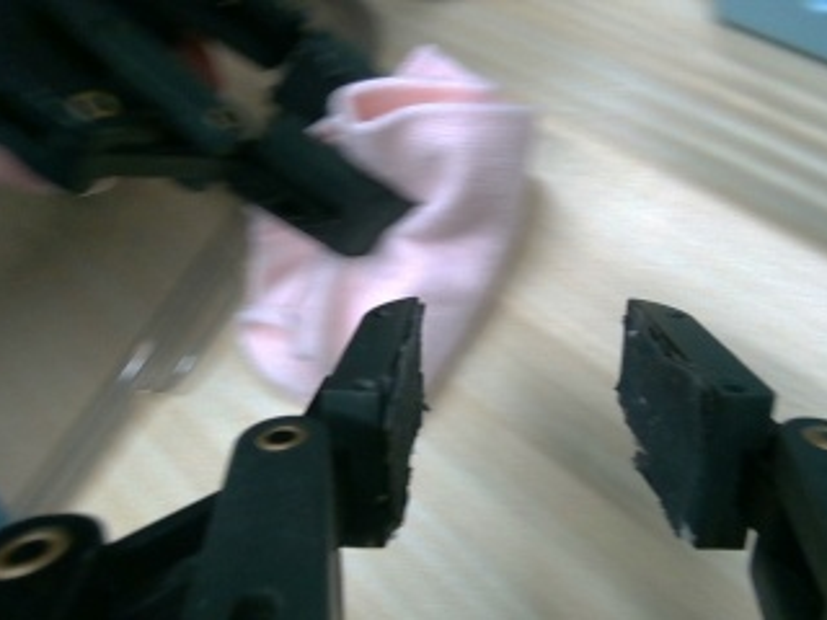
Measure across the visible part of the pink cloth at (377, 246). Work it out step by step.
Physical span ≈ 9.7 cm
Endpoints: (288, 392), (480, 79)
Span in the image = √((480 - 288)² + (392 - 79)²) = 367 px
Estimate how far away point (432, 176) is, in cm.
13.6
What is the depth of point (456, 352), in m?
0.15
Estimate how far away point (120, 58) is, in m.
0.10
